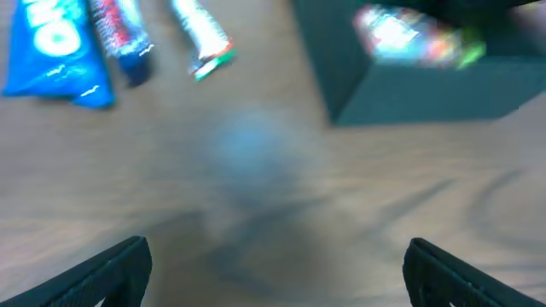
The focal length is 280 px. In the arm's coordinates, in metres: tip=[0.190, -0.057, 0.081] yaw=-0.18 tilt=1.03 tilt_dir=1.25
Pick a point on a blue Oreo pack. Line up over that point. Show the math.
Blue Oreo pack: at (55, 66)
Spot straight below the gripper: (239, 284)
Gap right in the picture ≈ -0.137 m
Gap up in the picture ≈ 0.126 m
Picture right, in the arm's axes = (cos(yaw), sin(yaw)) = (cos(-0.18), sin(-0.18)) = (0.984, -0.179)
Picture up, in the arm's axes = (-sin(yaw), cos(yaw)) = (0.179, 0.984)
Move = gap right × picture right + gap up × picture up = -0.137 × (0.984, -0.179) + 0.126 × (0.179, 0.984) = (-0.112, 0.149) m
Target = tip + move = (0.190, -0.057) + (-0.112, 0.149) = (0.078, 0.092) m
Length of the move = √((-0.112)² + 0.149²) = 0.186 m
Lined up already (within 0.02 m)? 0.186 ≥ 0.02, so no
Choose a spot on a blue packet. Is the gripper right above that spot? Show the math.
Blue packet: at (128, 45)
Spot straight below the gripper: (239, 284)
Gap right in the picture ≈ -0.100 m
Gap up in the picture ≈ 0.159 m
Picture right, in the arm's axes = (cos(yaw), sin(yaw)) = (cos(-0.18), sin(-0.18)) = (0.984, -0.179)
Picture up, in the arm's axes = (-sin(yaw), cos(yaw)) = (0.179, 0.984)
Move = gap right × picture right + gap up × picture up = -0.100 × (0.984, -0.179) + 0.159 × (0.179, 0.984) = (-0.070, 0.174) m
Target = tip + move = (0.190, -0.057) + (-0.070, 0.174) = (0.120, 0.117) m
Length of the move = √((-0.070)² + 0.174²) = 0.188 m
Lined up (within 0.02 m)? 0.188 ≥ 0.02, so no
